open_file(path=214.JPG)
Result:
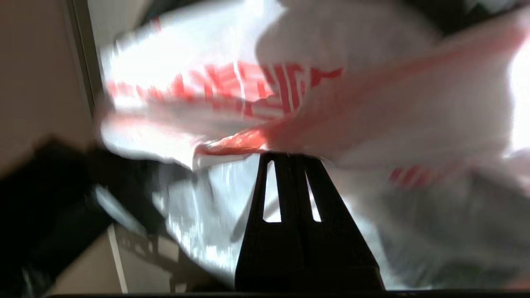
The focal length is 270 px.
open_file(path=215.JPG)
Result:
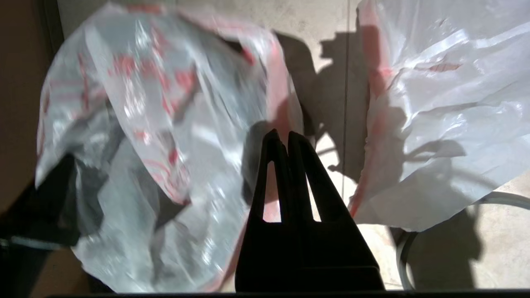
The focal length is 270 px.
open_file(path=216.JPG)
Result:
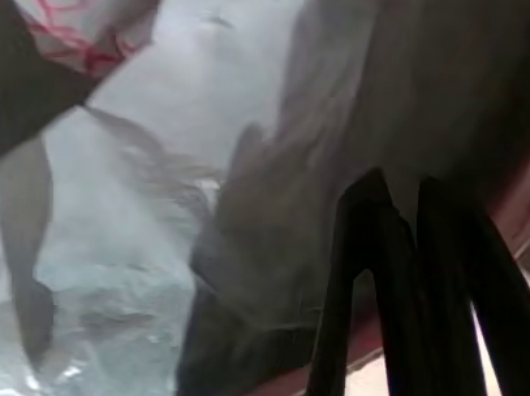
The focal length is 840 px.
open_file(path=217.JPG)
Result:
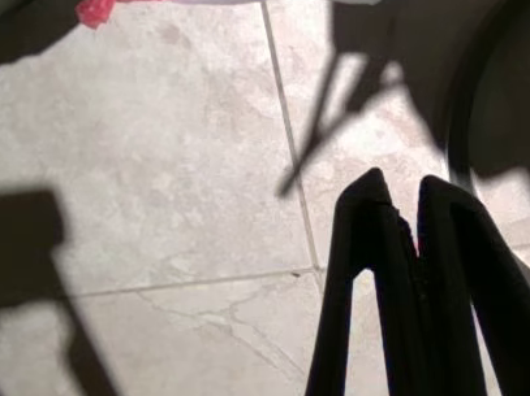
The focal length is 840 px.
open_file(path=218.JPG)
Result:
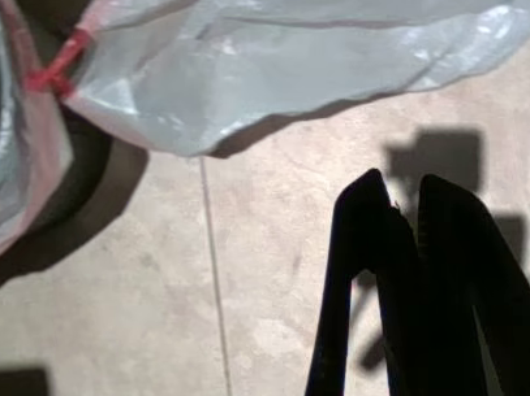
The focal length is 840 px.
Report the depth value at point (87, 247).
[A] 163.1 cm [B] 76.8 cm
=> [B] 76.8 cm
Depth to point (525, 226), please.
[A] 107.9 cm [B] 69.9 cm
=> [B] 69.9 cm
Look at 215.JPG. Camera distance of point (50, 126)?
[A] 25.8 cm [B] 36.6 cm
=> [A] 25.8 cm
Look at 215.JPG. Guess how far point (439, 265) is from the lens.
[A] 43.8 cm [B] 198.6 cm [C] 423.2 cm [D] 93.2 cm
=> [A] 43.8 cm
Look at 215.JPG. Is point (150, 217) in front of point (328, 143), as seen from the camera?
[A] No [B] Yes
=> [B] Yes
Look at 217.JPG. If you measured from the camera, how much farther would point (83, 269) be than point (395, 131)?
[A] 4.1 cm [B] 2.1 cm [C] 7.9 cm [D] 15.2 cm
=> [C] 7.9 cm
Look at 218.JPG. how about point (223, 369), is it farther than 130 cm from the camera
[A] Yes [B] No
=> [B] No
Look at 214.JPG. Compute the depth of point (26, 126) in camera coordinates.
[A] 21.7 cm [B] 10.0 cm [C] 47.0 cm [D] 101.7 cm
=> [C] 47.0 cm
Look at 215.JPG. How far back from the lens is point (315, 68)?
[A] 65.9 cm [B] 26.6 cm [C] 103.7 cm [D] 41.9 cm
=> [D] 41.9 cm
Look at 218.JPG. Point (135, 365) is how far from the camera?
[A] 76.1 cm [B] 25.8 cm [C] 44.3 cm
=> [A] 76.1 cm
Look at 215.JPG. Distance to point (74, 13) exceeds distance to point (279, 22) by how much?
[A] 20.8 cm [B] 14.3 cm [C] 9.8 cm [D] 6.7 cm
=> [B] 14.3 cm
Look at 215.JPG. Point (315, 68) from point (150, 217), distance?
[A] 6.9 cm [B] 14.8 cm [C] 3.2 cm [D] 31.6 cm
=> [D] 31.6 cm
